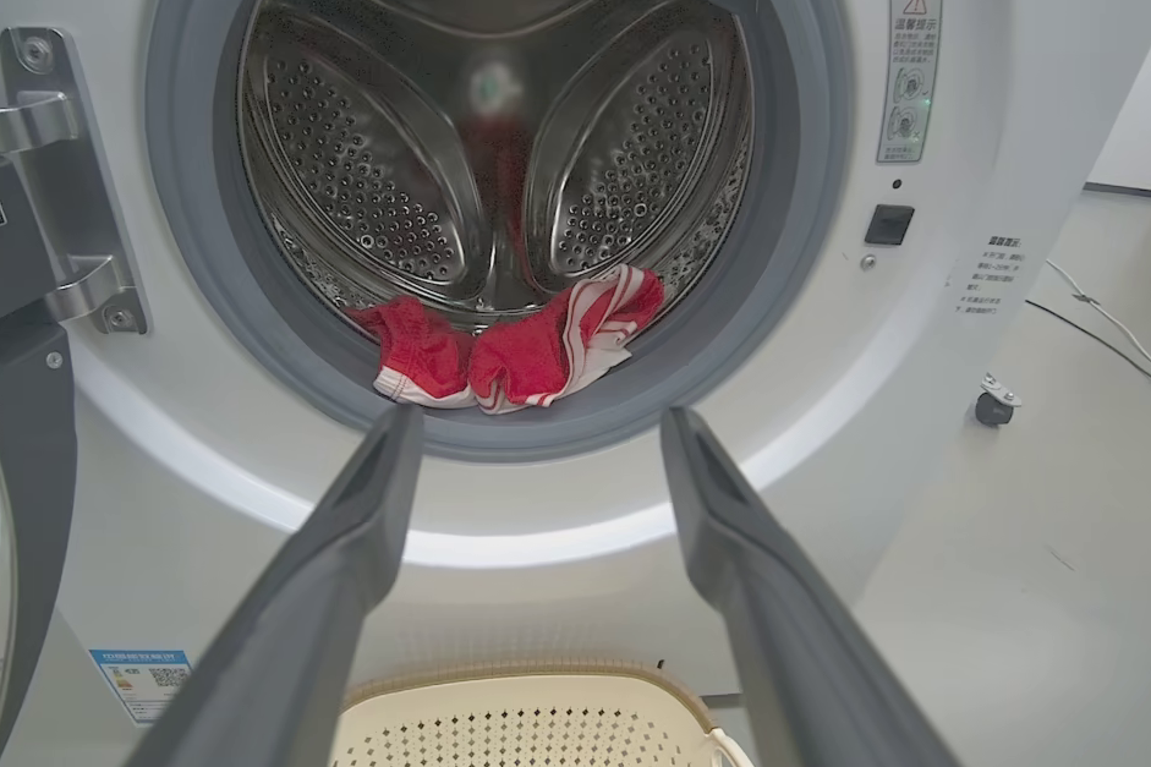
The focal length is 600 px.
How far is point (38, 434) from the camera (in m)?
0.24
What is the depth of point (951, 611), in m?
0.66
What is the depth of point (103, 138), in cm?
24.8
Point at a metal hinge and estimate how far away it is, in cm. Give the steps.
Pixel: (38, 130)
Edge pixels: (11, 29), (88, 316)
Size in pixels = √((88 − 11)² + (316 − 29)²) = 297 px
Actual size ≈ 11.9 cm
Depth = focal length × actual size ÷ size in pixels = 600 × 11.9 ÷ 297 = 24.0 cm
